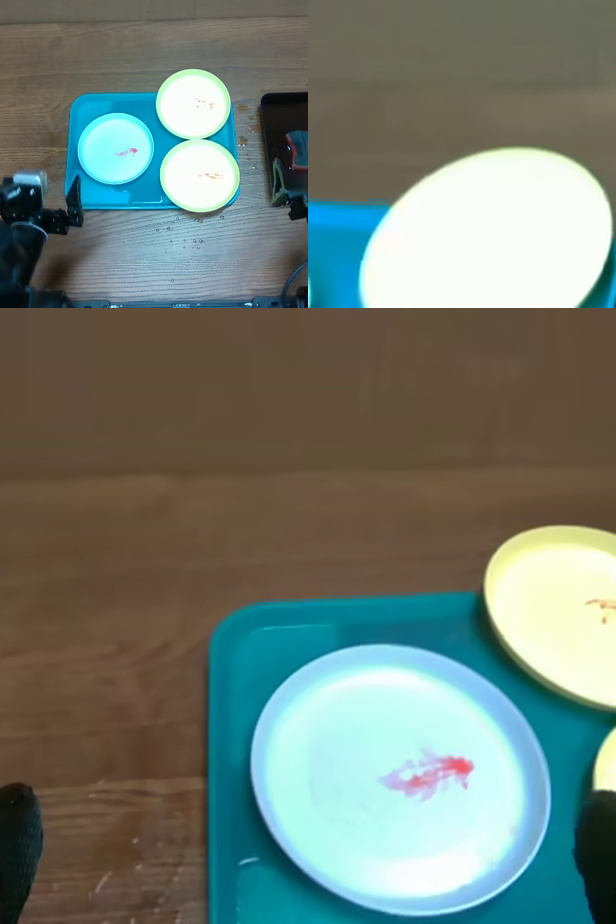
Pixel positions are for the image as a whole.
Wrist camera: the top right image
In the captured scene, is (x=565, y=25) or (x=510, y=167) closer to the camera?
(x=510, y=167)

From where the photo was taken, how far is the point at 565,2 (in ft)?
2.006

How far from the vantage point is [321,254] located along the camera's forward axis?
53.2 cm

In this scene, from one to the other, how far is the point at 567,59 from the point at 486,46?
0.312 ft

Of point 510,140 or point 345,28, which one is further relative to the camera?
point 345,28

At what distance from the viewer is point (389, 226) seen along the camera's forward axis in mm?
490

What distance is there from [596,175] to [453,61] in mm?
264

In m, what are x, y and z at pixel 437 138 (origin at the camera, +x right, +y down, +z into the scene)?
(-0.022, -0.017, 0.639)

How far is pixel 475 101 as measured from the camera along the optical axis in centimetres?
68.3

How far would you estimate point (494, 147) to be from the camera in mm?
599

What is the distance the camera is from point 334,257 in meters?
0.523

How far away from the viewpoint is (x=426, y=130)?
659 millimetres

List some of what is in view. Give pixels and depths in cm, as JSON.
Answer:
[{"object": "plates", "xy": [488, 250], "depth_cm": 46.1}]

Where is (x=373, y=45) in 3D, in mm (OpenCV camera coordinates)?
(-102, -132, 748)

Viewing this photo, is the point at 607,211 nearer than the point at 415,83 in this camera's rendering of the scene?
Yes

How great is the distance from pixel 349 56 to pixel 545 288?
0.460m

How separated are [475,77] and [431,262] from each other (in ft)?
0.996

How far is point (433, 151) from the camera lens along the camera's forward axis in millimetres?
621
